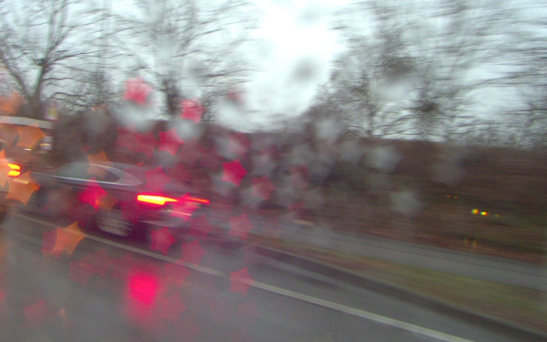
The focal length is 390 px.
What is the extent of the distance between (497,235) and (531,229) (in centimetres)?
91

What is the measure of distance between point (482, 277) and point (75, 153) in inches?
738

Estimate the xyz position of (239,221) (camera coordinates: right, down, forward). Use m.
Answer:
(-0.94, 1.35, 10.66)

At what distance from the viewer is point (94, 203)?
7.46 meters

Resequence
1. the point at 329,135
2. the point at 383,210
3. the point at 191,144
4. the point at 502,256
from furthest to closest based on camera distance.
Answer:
the point at 191,144 > the point at 329,135 > the point at 383,210 > the point at 502,256

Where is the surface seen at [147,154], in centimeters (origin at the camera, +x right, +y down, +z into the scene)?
(-600, -78, 1802)

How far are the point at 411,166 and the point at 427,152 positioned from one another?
0.68m

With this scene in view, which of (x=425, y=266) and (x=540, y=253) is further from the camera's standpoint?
(x=540, y=253)

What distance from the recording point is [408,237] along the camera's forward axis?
10562 millimetres

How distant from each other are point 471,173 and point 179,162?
10852 millimetres

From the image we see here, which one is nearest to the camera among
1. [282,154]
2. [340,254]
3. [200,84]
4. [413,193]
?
[340,254]

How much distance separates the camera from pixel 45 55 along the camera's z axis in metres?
21.0

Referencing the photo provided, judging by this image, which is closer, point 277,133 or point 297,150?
point 297,150

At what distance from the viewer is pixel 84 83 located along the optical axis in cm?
2348

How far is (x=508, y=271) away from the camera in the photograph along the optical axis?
8202 millimetres

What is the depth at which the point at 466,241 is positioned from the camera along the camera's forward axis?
34.3 feet

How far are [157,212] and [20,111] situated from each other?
22095mm

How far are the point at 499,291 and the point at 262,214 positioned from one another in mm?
6797

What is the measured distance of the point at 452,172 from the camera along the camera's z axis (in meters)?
12.4

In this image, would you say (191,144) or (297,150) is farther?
(191,144)

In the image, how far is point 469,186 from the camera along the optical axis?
39.8 ft

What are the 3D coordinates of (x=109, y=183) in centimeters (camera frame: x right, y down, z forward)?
(-323, 23, 741)

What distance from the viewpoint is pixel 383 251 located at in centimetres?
881
